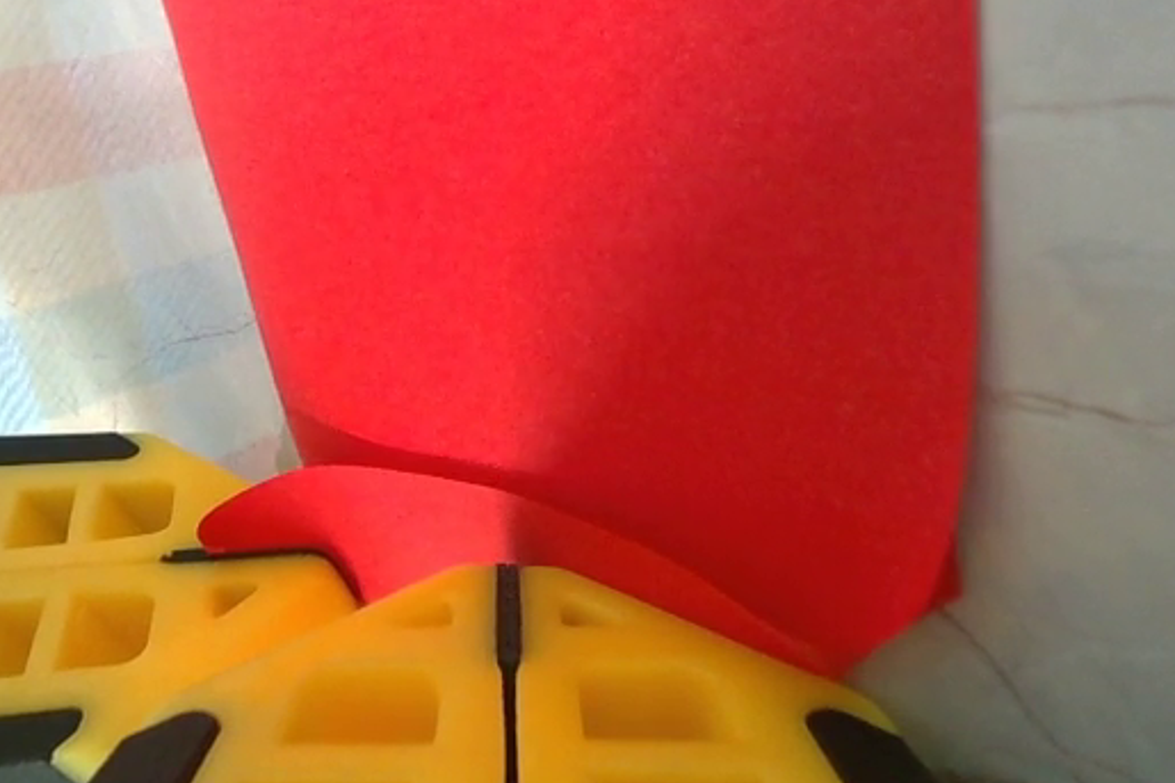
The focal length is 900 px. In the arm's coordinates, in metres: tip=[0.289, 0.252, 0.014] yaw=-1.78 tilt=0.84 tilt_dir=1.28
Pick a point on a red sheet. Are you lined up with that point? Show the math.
Red sheet: pixel (576, 28)
Spot straight below the gripper: (542, 594)
Offset right in the image ~ 0.005 m
Offset up in the image ~ 0.059 m
Image right, in the arm's axes = (cos(yaw), sin(yaw)) = (cos(-1.78), sin(-1.78)) = (-0.208, -0.978)
Image up, in the arm's axes = (-sin(yaw), cos(yaw)) = (0.978, -0.208)
Move = offset right * image right + offset up * image up = 0.005 * (-0.208, -0.978) + 0.059 * (0.978, -0.208) = (0.057, -0.017) m
Target = tip + move = (0.289, 0.252) + (0.057, -0.017) = (0.346, 0.235) m
Distance to move = sqrt(0.057**2 + (-0.017)**2) = 0.059 m
Lined up (within 0.02 m)? 0.059 >= 0.02, so no
